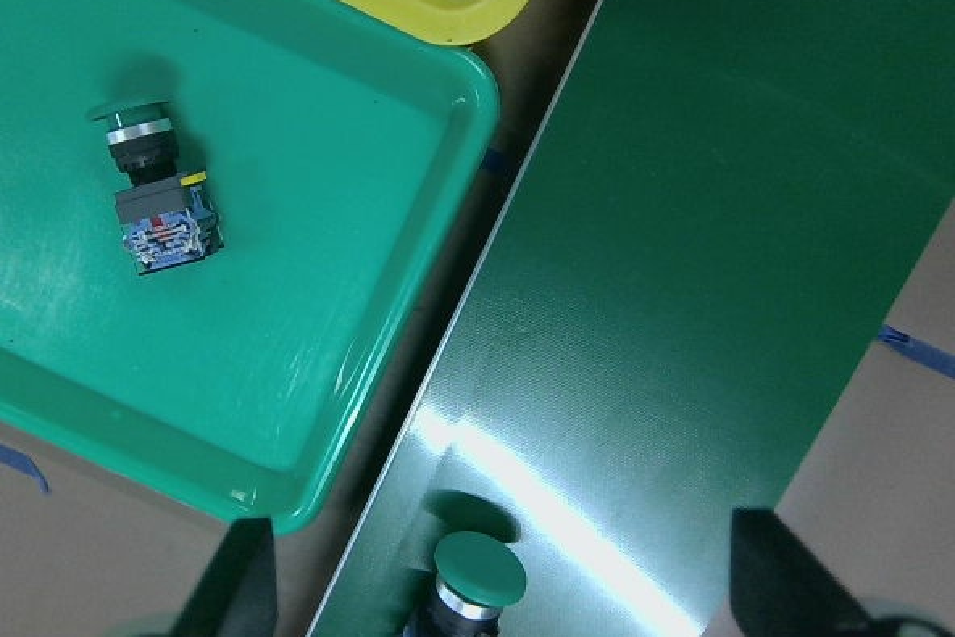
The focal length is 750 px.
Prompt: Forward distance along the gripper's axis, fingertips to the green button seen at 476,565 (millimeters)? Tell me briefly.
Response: Something like 136 millimetres.

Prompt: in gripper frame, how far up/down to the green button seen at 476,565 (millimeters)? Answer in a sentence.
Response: It's 82 millimetres down.

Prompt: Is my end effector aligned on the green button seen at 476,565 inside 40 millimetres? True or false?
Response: false

